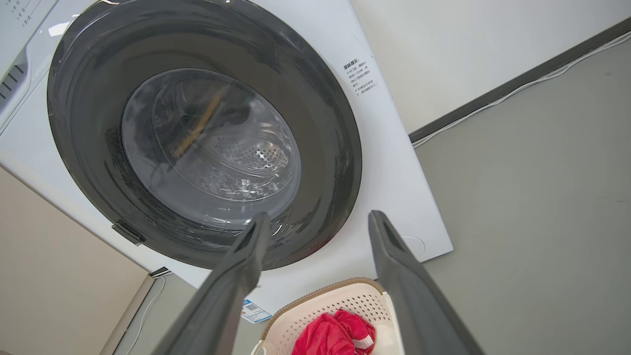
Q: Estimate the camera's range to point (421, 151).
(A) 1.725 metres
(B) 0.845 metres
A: B
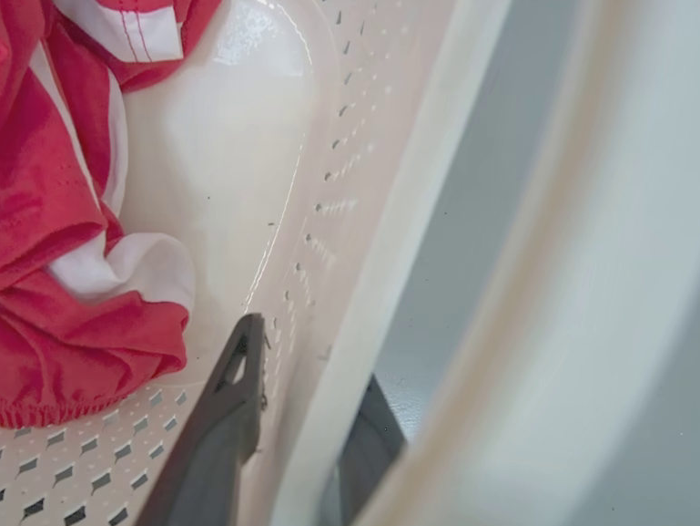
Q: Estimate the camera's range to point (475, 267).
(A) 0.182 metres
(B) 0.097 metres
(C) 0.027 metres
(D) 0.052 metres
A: A
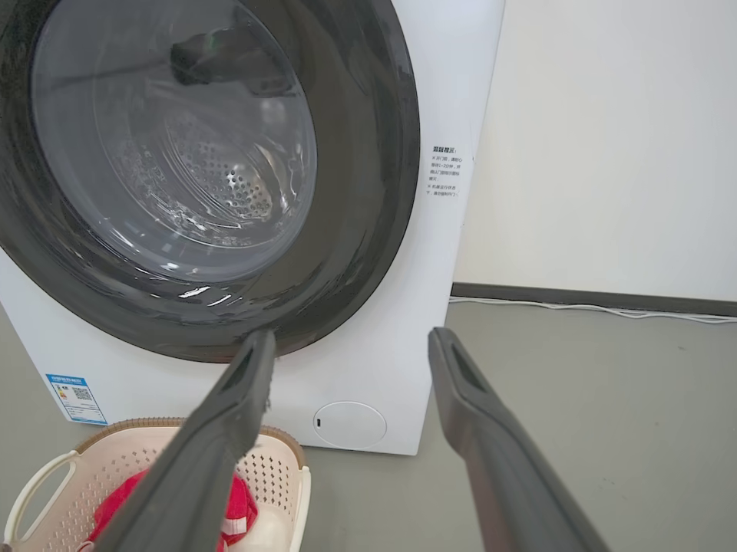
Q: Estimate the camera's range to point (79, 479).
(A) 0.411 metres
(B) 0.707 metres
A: A
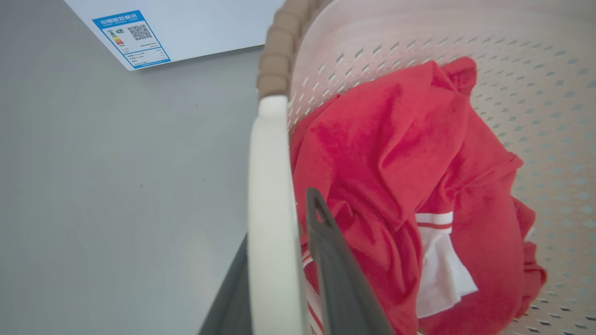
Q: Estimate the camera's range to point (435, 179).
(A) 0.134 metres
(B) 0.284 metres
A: A
